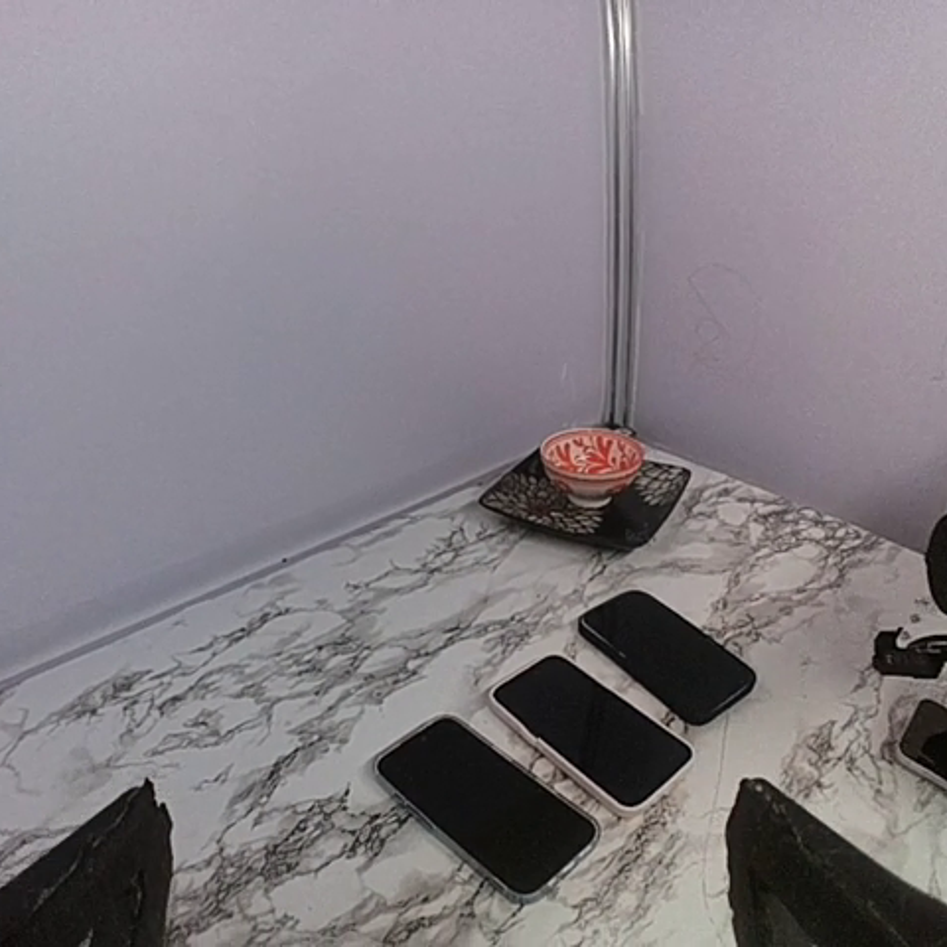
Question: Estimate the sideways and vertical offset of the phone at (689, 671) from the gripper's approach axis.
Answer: 7.5 inches to the right / 9.6 inches down.

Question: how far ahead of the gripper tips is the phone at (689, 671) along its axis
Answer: 12.4 inches.

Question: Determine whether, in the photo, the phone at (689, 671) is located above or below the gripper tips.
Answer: Above.

